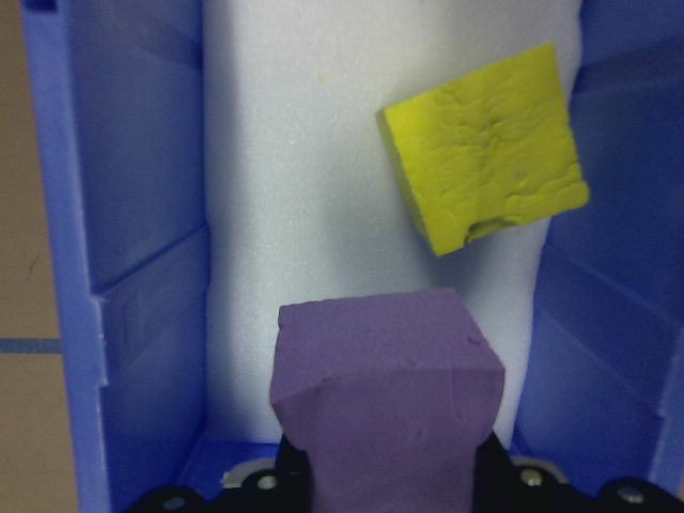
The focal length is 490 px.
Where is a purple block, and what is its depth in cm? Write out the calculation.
Pixel: (388, 382)
Endpoints: (271, 401), (499, 401)
Size in the image = 499 - 271 = 228 px
Actual size ≈ 5.4 cm
Depth = focal length * actual size / size in the image = 490 * 5.4 / 228 = 11.6 cm
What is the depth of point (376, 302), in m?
0.15
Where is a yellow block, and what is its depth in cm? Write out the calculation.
Pixel: (483, 154)
Endpoints: (463, 78), (514, 225)
Size in the image = sqrt((514 - 463)^2 + (225 - 78)^2) = 156 px
Actual size ≈ 5.6 cm
Depth = focal length * actual size / size in the image = 490 * 5.6 / 156 = 17.6 cm
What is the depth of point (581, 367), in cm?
20.7
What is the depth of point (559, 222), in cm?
23.4
